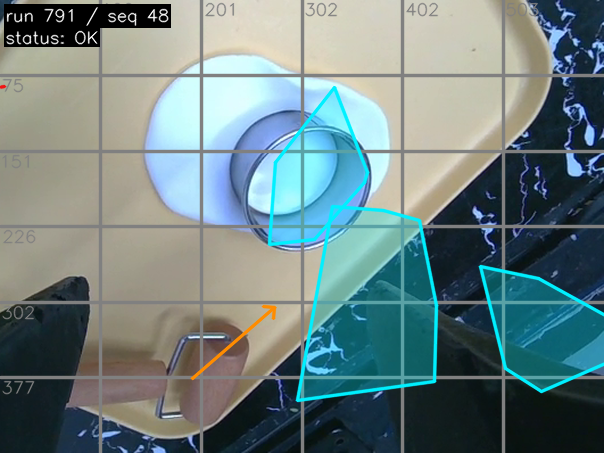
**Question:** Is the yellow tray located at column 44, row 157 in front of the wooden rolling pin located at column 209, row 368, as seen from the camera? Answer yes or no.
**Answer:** Yes.

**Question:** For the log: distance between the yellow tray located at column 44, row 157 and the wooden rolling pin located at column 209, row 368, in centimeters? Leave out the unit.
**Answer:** 13.5

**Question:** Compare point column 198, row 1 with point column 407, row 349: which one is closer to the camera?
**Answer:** point column 407, row 349

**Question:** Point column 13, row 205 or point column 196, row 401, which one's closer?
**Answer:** point column 13, row 205

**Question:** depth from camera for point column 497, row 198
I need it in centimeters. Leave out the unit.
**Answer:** 31.9

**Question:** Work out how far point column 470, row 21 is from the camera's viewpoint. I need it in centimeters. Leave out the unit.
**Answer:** 25.0

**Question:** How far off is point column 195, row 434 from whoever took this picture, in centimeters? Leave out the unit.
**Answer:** 32.4

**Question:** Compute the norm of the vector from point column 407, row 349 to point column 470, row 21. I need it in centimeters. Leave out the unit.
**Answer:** 19.1

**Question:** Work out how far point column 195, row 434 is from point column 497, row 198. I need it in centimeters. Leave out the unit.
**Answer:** 24.7

